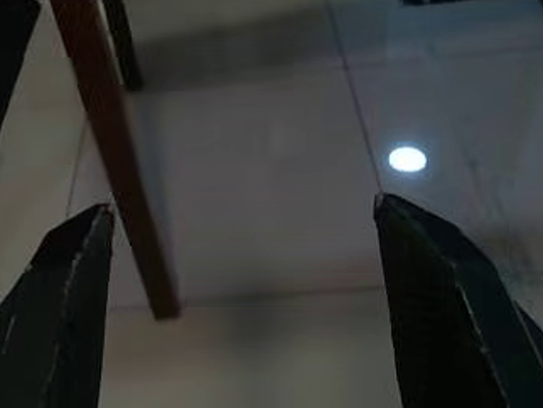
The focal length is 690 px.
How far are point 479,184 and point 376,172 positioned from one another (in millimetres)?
161

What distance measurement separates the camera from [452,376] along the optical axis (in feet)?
0.28

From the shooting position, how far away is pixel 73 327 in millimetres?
84

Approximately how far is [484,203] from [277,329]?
1.291ft

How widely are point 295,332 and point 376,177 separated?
332 mm

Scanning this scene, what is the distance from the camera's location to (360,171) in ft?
3.95

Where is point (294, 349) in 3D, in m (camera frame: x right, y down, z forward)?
(0.028, 0.194, 0.967)

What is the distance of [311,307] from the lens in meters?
1.01

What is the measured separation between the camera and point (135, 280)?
1.08 metres

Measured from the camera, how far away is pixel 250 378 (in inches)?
37.19

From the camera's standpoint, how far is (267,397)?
926mm

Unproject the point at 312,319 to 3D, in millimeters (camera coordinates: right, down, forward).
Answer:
(55, 159, 1000)

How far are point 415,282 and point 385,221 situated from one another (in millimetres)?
17

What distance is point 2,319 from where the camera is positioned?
0.268 ft

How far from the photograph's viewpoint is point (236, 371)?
0.95 m

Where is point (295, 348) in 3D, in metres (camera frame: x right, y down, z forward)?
(0.031, 0.192, 0.969)
